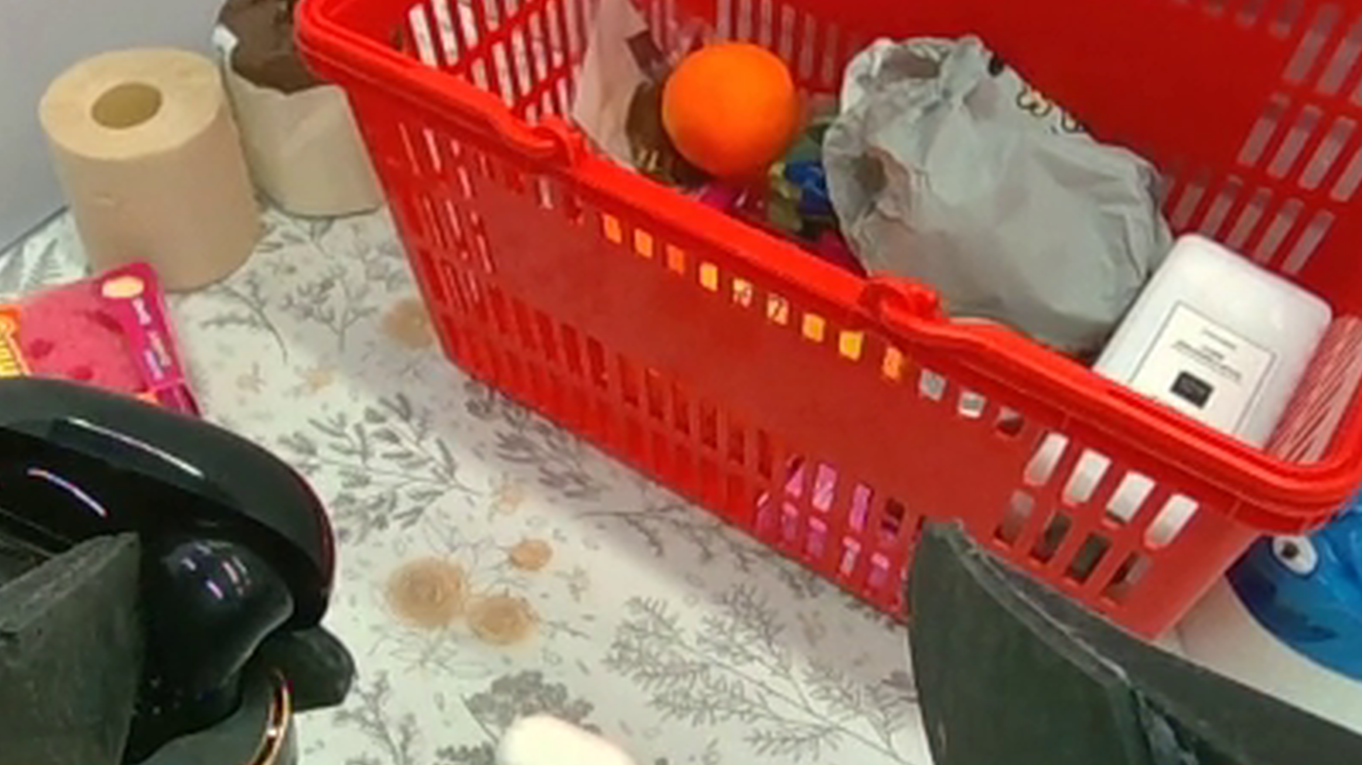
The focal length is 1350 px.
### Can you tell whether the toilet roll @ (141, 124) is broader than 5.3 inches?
no

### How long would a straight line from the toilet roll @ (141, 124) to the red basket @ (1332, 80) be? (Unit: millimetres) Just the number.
626

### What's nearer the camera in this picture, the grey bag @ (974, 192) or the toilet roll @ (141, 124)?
grey bag

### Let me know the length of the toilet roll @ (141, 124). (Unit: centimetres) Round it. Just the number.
14

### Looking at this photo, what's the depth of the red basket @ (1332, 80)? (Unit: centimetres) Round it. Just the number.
62

